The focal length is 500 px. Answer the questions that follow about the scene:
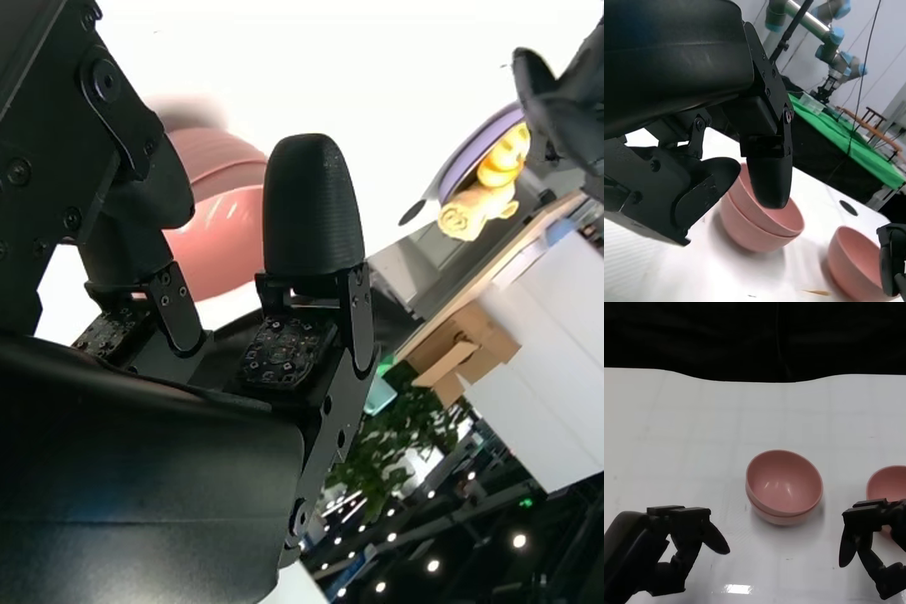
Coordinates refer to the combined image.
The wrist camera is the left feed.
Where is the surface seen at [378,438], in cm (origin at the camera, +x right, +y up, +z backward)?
(59.7, -107.0, -386.5)

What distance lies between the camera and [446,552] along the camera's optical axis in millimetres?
4397

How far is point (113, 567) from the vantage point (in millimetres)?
62

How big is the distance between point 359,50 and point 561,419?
2378 millimetres

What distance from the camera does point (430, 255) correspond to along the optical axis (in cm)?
206.7

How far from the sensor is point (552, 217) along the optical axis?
187.2 cm

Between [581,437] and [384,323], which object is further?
[581,437]

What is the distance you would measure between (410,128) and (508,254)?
157.3 cm

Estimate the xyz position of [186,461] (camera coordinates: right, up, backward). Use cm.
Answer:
(-1.6, -2.2, -6.9)

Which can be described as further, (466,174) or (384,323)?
(384,323)

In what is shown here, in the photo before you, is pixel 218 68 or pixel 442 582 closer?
pixel 218 68

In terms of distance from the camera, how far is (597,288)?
1.99 metres

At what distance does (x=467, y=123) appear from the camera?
64.6 centimetres

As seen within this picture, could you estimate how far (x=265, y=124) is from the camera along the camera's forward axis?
347 mm

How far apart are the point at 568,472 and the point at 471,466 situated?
2.27 m

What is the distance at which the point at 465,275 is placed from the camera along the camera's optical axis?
199.5 centimetres

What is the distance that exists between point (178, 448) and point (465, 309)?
2.32 meters
